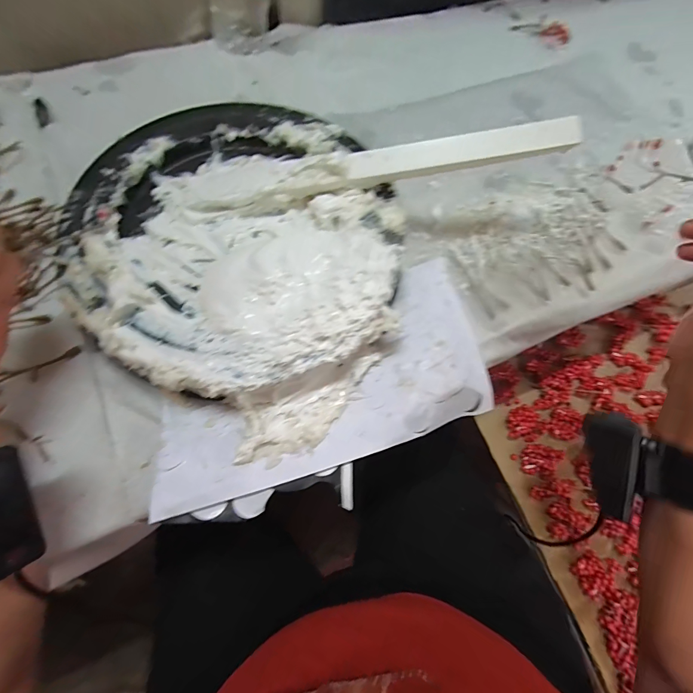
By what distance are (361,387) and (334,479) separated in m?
0.075

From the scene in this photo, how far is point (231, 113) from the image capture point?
0.344 meters

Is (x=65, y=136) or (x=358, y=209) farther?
(x=65, y=136)

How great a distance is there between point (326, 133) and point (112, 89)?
0.277 meters

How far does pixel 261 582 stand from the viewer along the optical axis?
417 mm

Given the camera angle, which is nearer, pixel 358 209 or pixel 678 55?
pixel 358 209

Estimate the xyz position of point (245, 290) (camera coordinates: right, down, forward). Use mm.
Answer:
(-77, -43, 270)

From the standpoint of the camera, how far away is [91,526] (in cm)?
24.7

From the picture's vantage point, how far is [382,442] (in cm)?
27.5

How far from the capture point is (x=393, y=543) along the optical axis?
0.416 metres

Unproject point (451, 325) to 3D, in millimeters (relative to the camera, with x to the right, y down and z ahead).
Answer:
(93, -19, 311)

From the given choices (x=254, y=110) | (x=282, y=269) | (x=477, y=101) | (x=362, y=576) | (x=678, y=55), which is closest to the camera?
(x=282, y=269)

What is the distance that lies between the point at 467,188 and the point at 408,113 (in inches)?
4.92

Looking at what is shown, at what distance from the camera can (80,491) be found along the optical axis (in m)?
0.253

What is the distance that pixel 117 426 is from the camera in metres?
0.273

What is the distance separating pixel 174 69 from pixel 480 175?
1.262ft

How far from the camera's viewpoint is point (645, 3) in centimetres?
54.8

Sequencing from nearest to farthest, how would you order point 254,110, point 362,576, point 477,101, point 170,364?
1. point 170,364
2. point 254,110
3. point 362,576
4. point 477,101

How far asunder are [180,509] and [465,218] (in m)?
0.370

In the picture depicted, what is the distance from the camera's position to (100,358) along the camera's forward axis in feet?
0.933

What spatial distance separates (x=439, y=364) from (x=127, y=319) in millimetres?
244

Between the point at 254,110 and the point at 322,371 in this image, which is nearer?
the point at 322,371

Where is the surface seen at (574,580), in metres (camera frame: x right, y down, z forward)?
(0.289, 0.297, 0.449)
